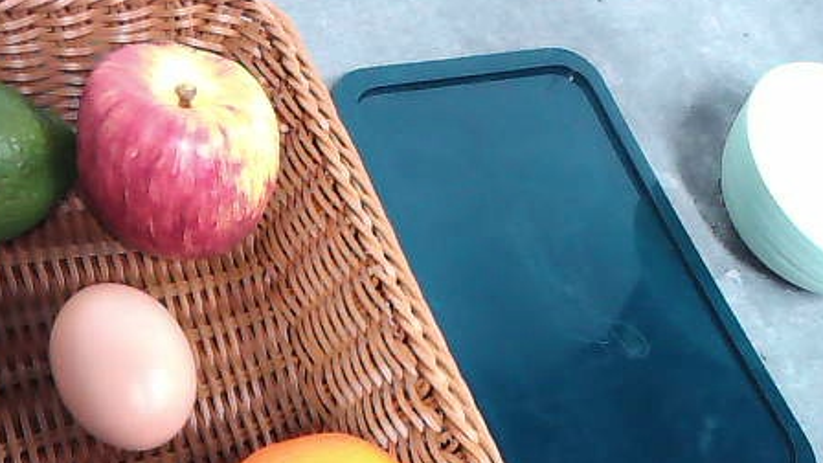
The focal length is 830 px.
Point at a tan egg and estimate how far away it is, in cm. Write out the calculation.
Pixel: (120, 353)
Opposite edges: (84, 289), (161, 443)
Size in the image = sqrt((161 - 84)**2 + (443 - 289)**2) = 172 px
Physical size ~ 5.9 cm
Distance = focal length * physical size / size in the image = 830 * 5.9 / 172 = 28.5 cm
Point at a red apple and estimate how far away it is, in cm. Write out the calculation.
Pixel: (179, 127)
Opposite edges: (178, 45), (178, 256)
Size in the image = 256 - 45 = 211 px
Physical size ~ 7.6 cm
Distance = focal length * physical size / size in the image = 830 * 7.6 / 211 = 29.9 cm
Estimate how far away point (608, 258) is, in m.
0.425
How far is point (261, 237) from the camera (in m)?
0.351
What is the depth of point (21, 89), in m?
0.326
